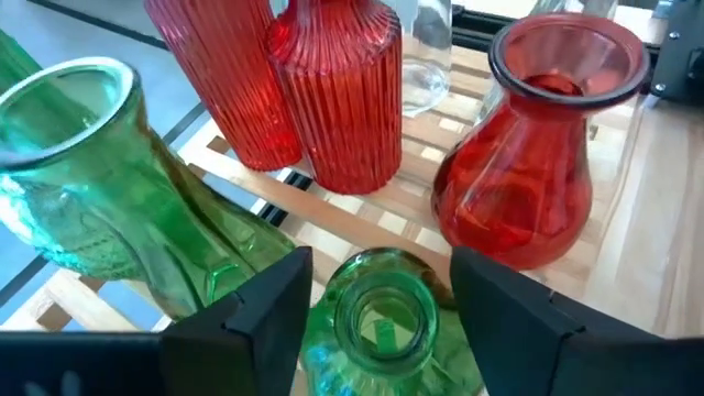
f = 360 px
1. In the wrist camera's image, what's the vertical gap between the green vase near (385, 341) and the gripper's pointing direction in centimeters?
0.9 cm down.
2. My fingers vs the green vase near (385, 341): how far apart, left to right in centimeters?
0.2 cm to the left.
